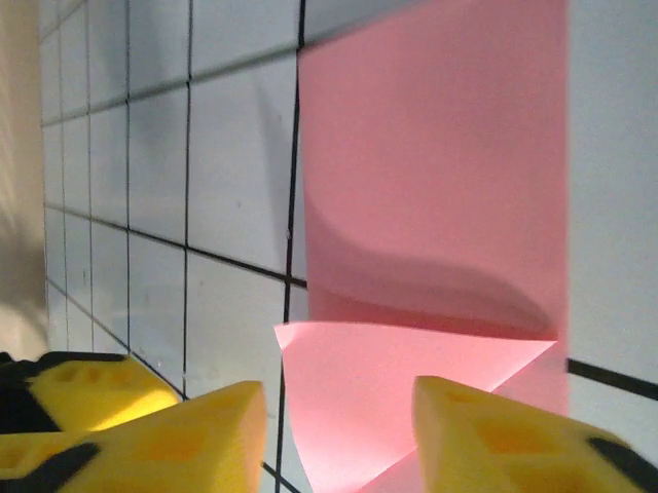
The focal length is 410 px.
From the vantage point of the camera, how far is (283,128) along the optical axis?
0.181 meters

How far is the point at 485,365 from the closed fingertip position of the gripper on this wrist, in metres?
0.053

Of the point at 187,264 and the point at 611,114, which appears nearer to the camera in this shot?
the point at 611,114

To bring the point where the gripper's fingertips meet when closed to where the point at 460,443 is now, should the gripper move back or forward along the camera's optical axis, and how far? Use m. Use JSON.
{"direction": "back", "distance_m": 0.031}

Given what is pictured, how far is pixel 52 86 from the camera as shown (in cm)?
46.6

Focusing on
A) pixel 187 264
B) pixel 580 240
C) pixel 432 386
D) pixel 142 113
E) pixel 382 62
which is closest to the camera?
pixel 432 386

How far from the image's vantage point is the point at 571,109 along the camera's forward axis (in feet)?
0.335

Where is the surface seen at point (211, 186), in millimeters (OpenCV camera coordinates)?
(-66, -36, 228)

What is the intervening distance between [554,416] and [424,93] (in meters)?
0.101

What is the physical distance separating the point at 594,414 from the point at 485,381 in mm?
28

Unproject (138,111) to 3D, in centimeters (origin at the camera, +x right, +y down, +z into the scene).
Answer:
(-13.9, -10.2, 29.5)

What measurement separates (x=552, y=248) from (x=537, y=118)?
1.37 inches

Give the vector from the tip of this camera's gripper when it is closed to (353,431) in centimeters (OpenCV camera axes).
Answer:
(0.8, 3.7, 6.7)

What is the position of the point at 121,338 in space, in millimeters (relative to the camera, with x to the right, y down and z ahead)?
(-179, 76, 348)

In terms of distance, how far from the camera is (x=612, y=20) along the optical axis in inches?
3.74

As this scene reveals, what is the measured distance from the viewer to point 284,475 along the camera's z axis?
0.644 feet

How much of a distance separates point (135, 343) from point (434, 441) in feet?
1.010

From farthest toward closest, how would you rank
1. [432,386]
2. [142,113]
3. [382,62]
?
1. [142,113]
2. [382,62]
3. [432,386]

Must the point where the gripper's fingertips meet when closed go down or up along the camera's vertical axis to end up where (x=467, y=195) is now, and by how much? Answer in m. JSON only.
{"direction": "up", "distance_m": 0.051}

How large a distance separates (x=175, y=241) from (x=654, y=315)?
9.68 inches

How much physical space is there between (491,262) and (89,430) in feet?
0.581

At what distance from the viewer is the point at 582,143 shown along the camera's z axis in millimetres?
101

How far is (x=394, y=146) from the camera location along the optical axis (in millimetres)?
140

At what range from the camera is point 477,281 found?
122mm

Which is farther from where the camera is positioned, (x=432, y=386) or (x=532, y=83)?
(x=532, y=83)

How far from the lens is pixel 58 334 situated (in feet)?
1.708
